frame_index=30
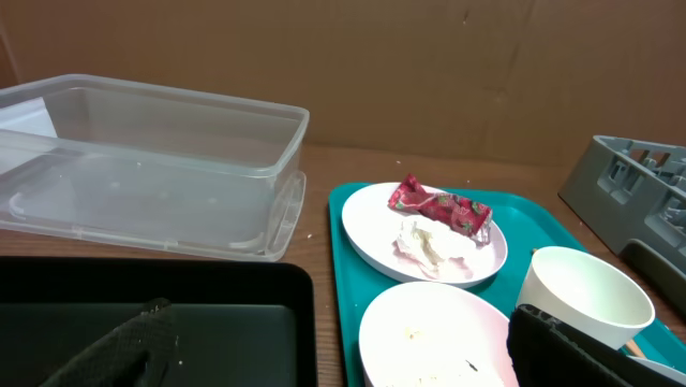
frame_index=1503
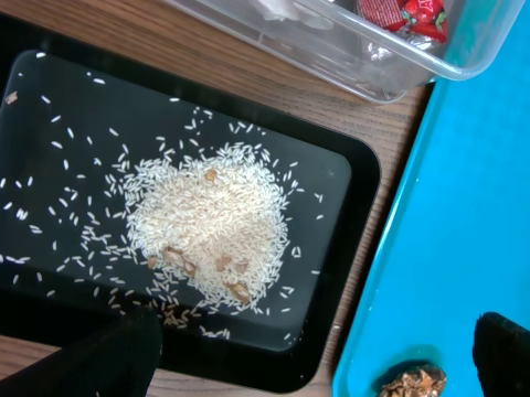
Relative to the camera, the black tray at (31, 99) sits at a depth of 0.242 meters.
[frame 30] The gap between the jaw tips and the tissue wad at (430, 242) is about 0.267 meters.
